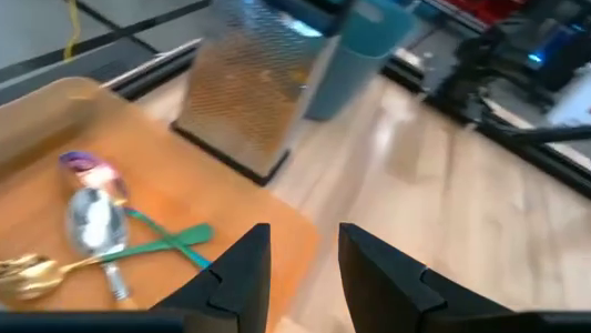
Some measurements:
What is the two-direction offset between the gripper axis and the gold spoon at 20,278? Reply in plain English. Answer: To center the gold spoon at 20,278 on the tool axis, the gripper moves 17.6 centimeters to the left and 8.5 centimeters down.
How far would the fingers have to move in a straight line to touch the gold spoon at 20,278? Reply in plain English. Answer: The distance separating the gold spoon at 20,278 from the fingertips is 21.9 centimeters.
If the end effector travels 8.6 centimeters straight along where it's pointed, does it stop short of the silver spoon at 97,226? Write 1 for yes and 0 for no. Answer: 1
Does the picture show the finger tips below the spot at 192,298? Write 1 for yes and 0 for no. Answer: 0.
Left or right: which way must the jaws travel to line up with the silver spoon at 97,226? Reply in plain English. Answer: To reach the silver spoon at 97,226, the hand has to go left.
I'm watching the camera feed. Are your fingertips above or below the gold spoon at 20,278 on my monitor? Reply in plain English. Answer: The fingertips appear above the gold spoon at 20,278 in the image.
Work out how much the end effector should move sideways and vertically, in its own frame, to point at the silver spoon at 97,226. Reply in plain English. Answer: The in-plane displacement from the gripper axis to the silver spoon at 97,226 amounts to 14.7 centimeters to the left and 7.4 centimeters down.
